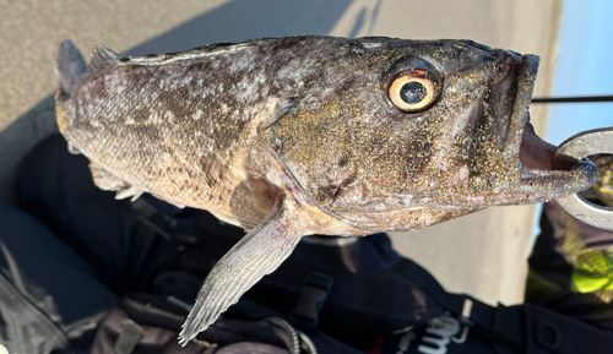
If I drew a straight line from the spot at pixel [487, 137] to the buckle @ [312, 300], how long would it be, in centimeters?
About 21.3cm apart.

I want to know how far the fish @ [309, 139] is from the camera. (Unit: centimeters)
The fish @ [309, 139] sits about 20.9cm away.

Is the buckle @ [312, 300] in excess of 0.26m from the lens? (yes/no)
Yes

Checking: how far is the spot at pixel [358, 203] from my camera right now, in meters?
Somewhere near 0.211m.

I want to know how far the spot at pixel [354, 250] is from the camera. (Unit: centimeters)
The spot at pixel [354, 250] sits about 35.6cm away.

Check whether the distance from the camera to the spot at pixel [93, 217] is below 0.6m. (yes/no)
Yes

